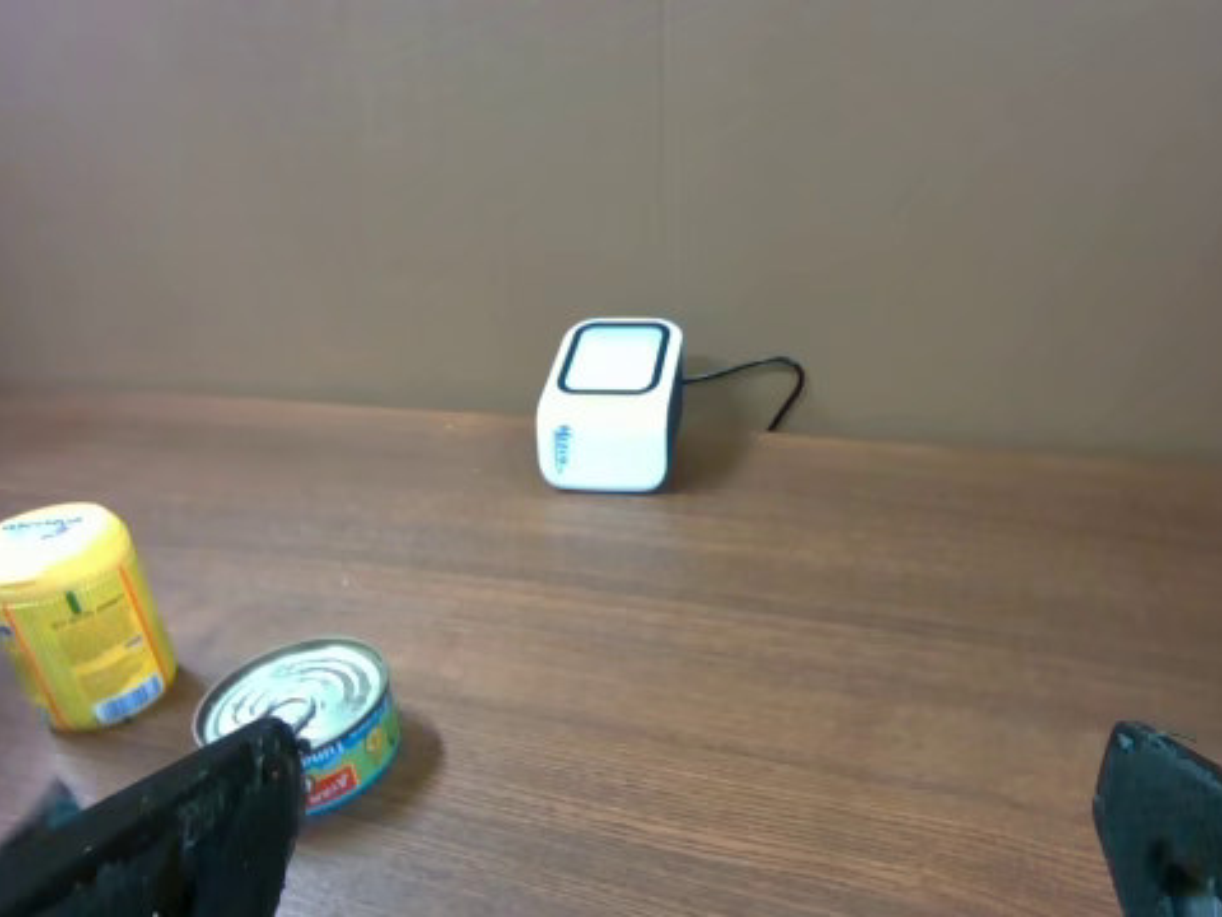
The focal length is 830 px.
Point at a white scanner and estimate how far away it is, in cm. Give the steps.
Location: (609, 403)
Edges: (538, 406), (681, 406)
Size in pixels = 681 - 538 = 143 px
True size ≈ 9.6 cm
Distance = focal length × true size / size in pixels = 830 × 9.6 / 143 = 55.7 cm
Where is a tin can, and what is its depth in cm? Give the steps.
Location: (54, 569)
Edges: (31, 513), (114, 721)
Size in pixels = √((114 - 31)² + (721 - 513)²) = 224 px
True size ≈ 9.9 cm
Distance = focal length × true size / size in pixels = 830 × 9.9 / 224 = 36.7 cm
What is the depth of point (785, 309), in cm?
61.8
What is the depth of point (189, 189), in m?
0.703
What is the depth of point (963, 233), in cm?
56.4
